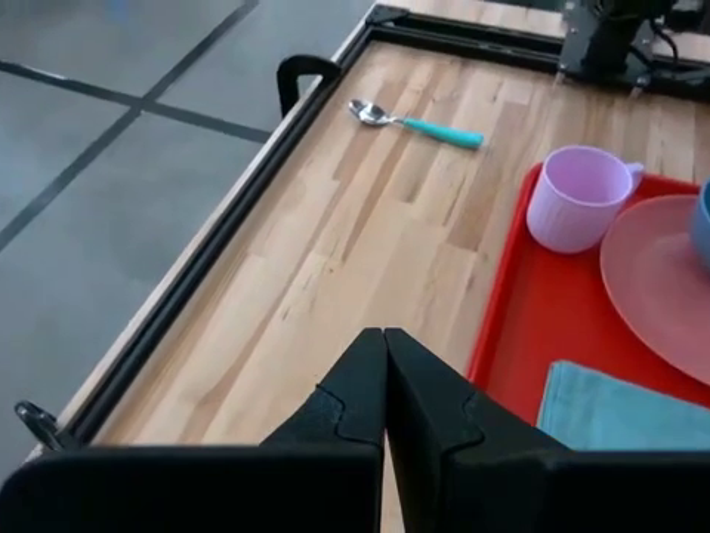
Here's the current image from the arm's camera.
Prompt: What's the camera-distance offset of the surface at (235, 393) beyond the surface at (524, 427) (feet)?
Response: approximately 1.3 ft

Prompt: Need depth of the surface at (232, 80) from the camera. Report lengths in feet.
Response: approximately 7.3 ft

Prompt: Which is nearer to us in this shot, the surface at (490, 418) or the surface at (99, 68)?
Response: the surface at (490, 418)

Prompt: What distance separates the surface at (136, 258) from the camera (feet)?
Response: approximately 5.3 ft

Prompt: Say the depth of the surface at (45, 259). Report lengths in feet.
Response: approximately 5.4 ft

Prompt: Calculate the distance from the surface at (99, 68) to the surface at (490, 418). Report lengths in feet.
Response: approximately 9.1 ft

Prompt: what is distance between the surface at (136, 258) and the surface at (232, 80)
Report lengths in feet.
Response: approximately 3.4 ft

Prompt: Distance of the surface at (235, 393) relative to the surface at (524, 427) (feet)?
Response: approximately 1.4 ft

